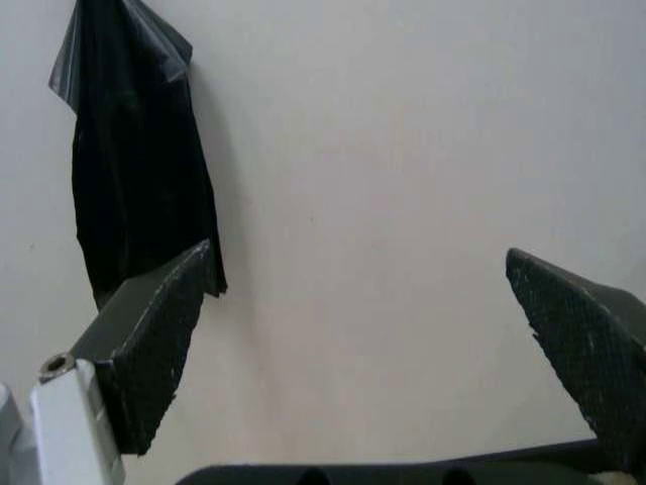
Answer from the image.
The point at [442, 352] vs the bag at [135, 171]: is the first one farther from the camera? Yes
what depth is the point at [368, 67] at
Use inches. 17.9 inches
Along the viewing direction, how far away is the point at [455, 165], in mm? 477 millimeters
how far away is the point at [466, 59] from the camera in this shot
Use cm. 44.3 centimeters
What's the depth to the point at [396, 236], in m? 0.511 meters
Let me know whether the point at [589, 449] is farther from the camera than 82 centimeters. No
